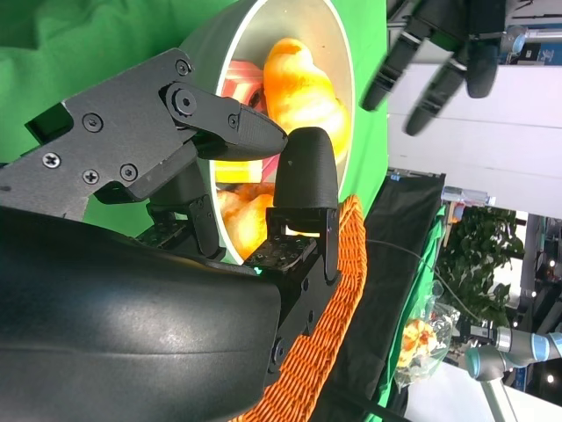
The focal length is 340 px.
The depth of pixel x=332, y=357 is 45.3cm.
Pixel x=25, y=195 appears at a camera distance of 7.4cm.
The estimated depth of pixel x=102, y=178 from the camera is 8.8cm.
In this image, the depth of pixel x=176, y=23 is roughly 23.8cm.
